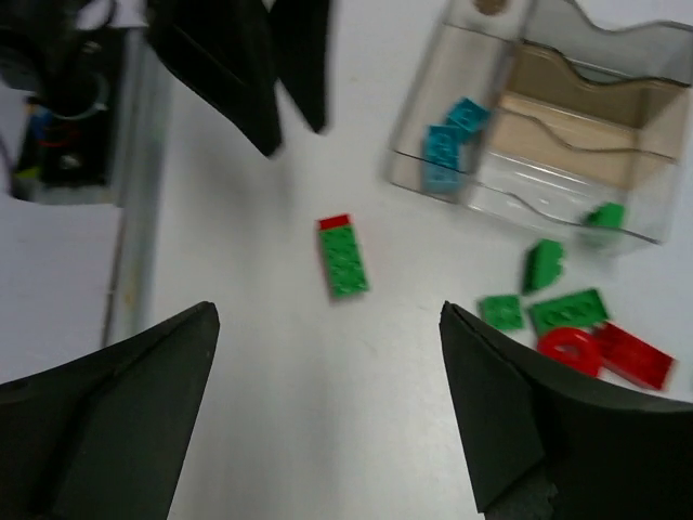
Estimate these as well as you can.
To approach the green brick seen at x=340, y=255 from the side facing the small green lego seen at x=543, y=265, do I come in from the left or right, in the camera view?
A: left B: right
B

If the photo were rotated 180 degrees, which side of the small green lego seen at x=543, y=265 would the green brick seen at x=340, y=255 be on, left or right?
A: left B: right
B

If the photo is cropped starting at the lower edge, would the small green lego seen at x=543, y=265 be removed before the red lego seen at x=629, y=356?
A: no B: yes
A

